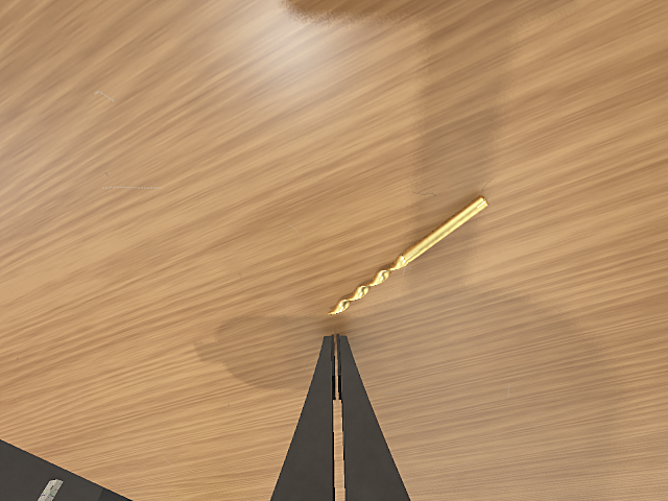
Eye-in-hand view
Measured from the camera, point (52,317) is 11.6 centimeters away.
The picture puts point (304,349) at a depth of 12.3 centimeters.
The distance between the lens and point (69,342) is 12.4 centimeters.
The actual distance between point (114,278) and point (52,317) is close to 3.4 centimeters.
